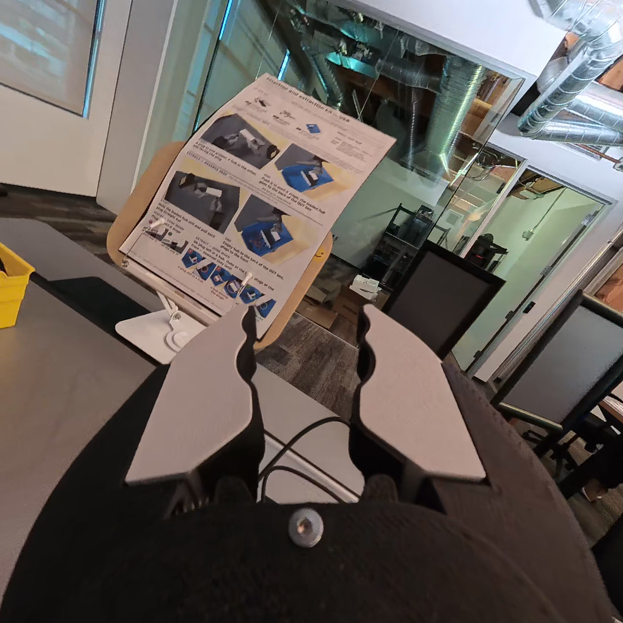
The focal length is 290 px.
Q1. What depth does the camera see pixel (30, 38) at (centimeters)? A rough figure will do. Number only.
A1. 224

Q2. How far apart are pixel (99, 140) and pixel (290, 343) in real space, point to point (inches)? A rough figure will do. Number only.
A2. 108

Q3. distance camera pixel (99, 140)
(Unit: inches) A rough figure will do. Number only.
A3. 115

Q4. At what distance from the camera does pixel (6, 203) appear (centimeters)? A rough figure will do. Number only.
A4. 227

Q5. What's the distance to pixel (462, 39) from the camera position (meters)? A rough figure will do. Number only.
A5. 2.15

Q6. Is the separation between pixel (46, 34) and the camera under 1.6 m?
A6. no

